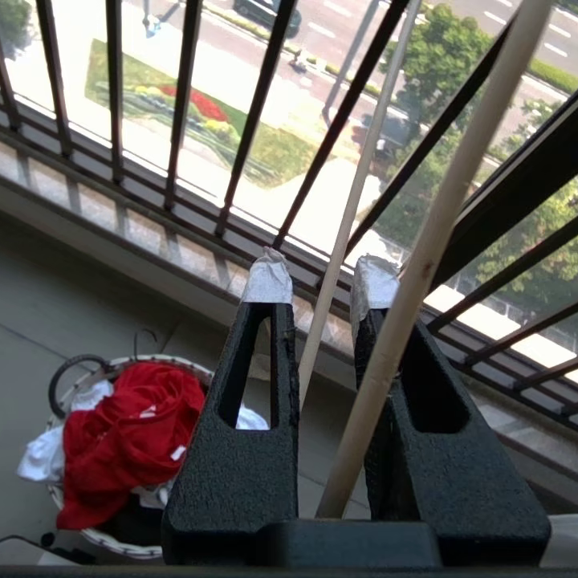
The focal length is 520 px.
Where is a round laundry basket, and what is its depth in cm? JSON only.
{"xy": [141, 552], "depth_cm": 85.9}
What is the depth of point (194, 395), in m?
0.966
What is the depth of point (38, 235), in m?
1.393
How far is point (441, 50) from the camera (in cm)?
64.2
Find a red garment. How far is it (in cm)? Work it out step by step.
Location: (120, 444)
Opposite edges: (64, 493), (198, 381)
Size in the image = √((198 − 64)² + (493 − 381)²) = 175 px
Real size ≈ 28.9 cm
Distance from the camera = focal length × real size / size in the image = 520 × 28.9 / 175 = 85.9 cm
